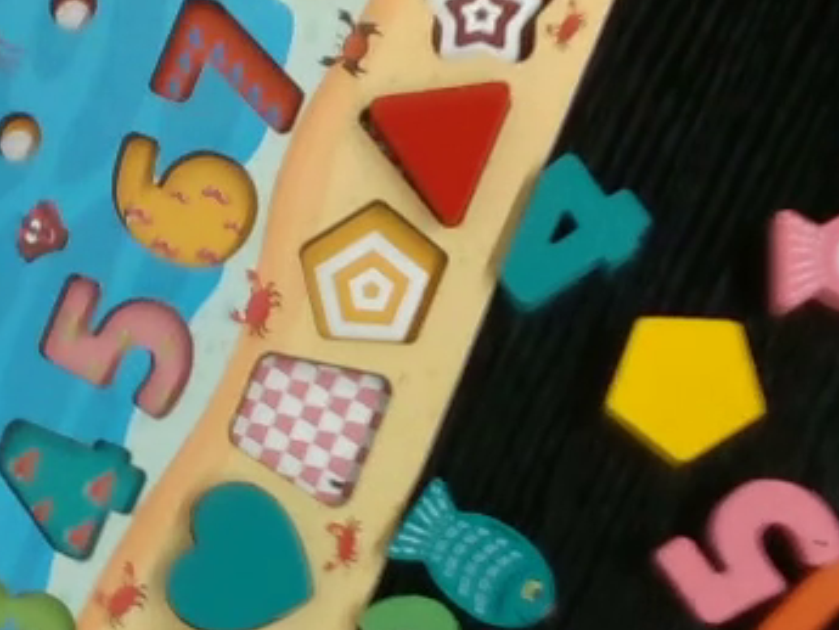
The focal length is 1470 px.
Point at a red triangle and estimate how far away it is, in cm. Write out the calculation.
Position in the image: (434, 135)
Endpoints: (369, 108), (487, 159)
Size in pixels = √((487 - 369)² + (159 - 108)²) = 129 px
Physical size ≈ 3.1 cm
Depth = focal length × physical size / size in pixels = 1470 × 3.1 / 129 = 35.3 cm
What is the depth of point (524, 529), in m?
0.354
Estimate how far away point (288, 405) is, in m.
0.363
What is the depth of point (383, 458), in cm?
35.5
